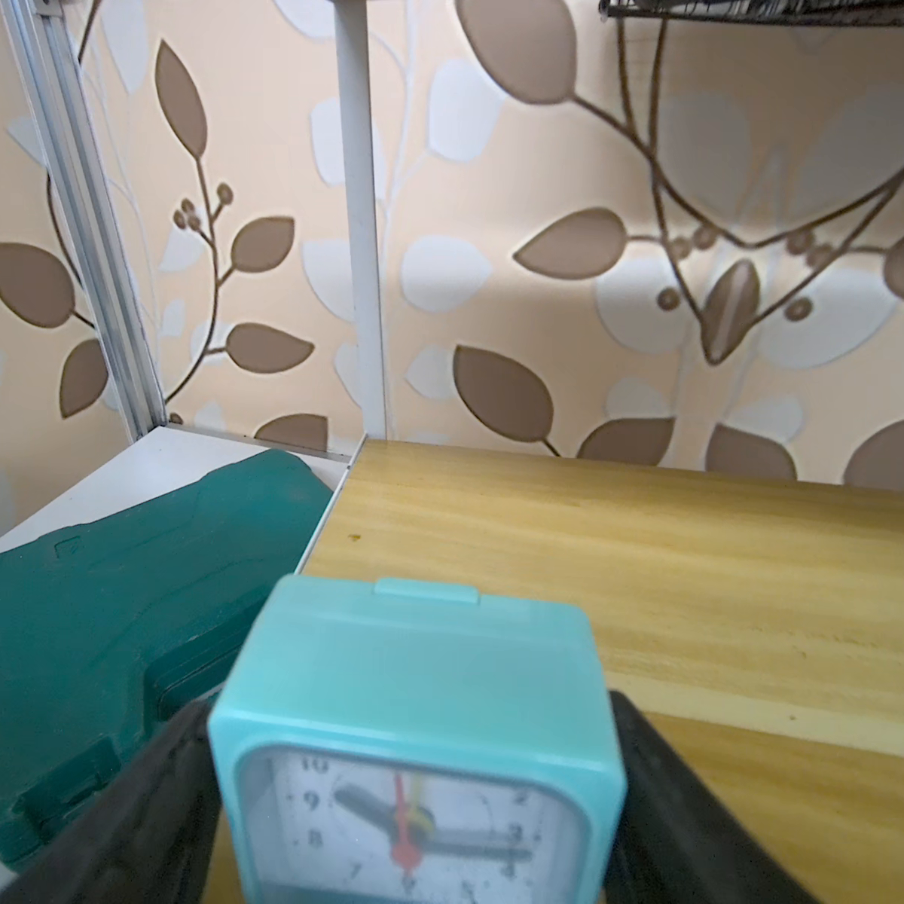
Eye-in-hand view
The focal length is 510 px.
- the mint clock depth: 6.8 centimetres.
